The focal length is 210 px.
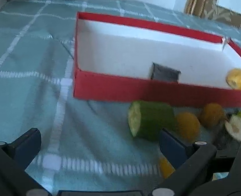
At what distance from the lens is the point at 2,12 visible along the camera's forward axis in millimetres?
361

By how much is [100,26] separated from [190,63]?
6.47 inches

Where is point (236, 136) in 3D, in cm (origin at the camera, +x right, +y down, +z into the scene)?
(10.5, 3.6, 17.2)

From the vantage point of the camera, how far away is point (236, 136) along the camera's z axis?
171 mm

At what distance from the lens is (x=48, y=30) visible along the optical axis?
32.5cm

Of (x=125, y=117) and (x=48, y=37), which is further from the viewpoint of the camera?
(x=48, y=37)

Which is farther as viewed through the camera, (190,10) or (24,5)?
(190,10)

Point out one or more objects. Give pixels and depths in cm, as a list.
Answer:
- cut cucumber [151, 123]: 17.3 cm
- red box [160, 87]: 21.5 cm
- dark banana chunk [239, 129]: 18.1 cm

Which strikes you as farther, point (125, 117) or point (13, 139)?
point (125, 117)

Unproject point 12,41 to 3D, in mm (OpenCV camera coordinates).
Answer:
(-157, -81, 277)

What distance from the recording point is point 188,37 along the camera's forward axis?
0.39 meters

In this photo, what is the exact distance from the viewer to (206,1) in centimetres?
73.3

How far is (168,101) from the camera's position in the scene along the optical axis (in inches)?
9.11

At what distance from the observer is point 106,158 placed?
0.17m

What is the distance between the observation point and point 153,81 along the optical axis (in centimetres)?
20.8

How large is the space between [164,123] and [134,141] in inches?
1.23

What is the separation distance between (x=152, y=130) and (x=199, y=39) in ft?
0.97

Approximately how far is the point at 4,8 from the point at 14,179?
1.431 ft
